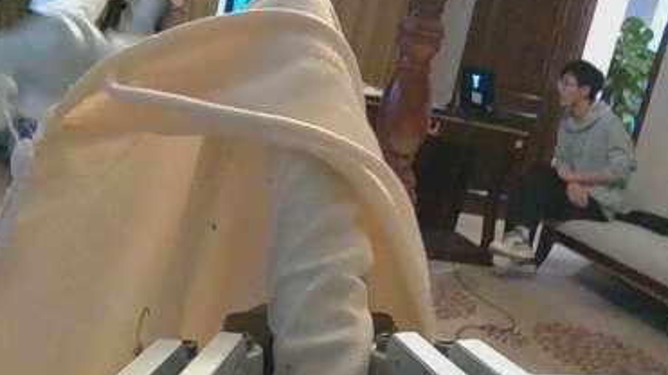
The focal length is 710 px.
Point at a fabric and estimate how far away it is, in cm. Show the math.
Position in the image: (595, 143)
Opposite edges: (562, 116), (627, 181)
Apparent size = √((627 - 562)² + (181 - 116)²) = 92 px
True size ≈ 48.3 cm
Distance from the camera = focal length · true size / apparent size = 710 · 48.3 / 92 = 372.8 cm
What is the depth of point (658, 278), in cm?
330.2
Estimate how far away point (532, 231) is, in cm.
395.2
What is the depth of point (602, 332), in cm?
327.2
